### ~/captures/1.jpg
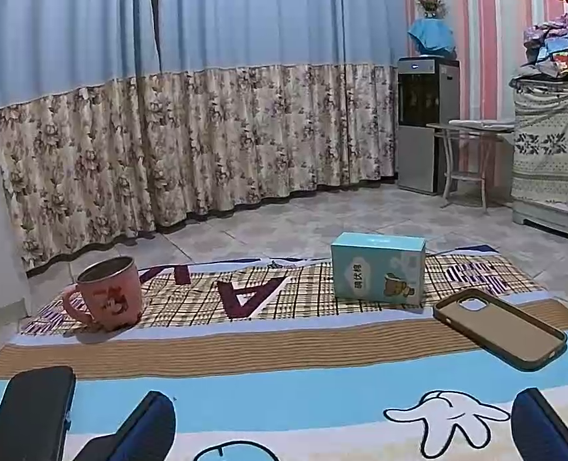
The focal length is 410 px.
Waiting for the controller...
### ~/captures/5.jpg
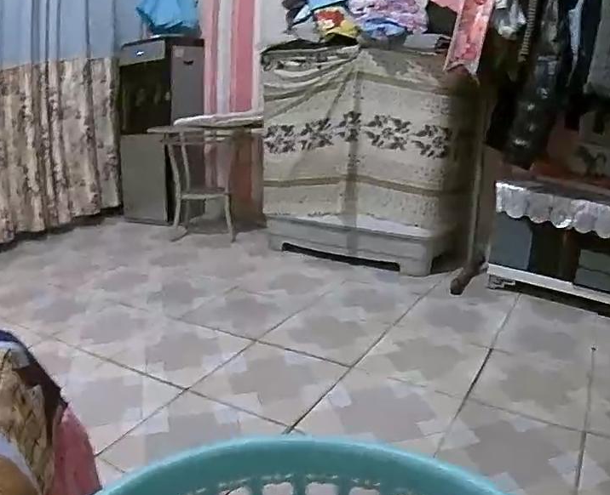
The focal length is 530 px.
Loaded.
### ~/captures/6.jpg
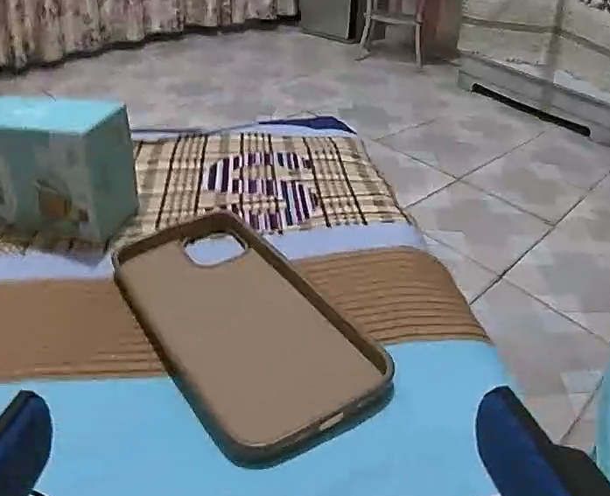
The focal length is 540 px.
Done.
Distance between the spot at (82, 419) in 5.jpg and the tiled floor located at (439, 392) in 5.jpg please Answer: roughly 0.86 m
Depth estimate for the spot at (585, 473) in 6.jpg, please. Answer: The camera is 0.08 m from the spot at (585, 473) in 6.jpg.
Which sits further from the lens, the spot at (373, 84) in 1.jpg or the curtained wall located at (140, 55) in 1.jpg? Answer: The spot at (373, 84) in 1.jpg is the more distant one.
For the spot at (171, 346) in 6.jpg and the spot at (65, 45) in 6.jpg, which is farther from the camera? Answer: The spot at (65, 45) in 6.jpg, I'd say.
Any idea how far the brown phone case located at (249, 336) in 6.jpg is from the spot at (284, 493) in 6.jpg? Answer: Best guess: 0.08 m.
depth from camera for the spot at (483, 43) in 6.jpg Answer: The depth is 1.97 m.
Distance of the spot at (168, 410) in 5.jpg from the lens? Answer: I'd say 1.14 m.
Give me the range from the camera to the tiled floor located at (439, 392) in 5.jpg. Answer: Estimated at 1.21 m.
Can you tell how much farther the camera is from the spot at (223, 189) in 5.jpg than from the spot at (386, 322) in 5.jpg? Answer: 1.07 m.
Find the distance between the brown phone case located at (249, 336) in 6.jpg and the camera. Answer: Roughly 0.24 m from the viewpoint.
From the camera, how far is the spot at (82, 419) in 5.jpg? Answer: I'd say 1.10 m.
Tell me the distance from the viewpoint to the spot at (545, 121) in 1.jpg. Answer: Around 1.87 m.
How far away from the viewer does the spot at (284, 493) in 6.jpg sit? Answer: Roughly 0.18 m.
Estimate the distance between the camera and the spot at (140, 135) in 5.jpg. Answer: About 2.78 m.
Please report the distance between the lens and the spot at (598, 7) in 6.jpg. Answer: Its depth is about 1.56 m.
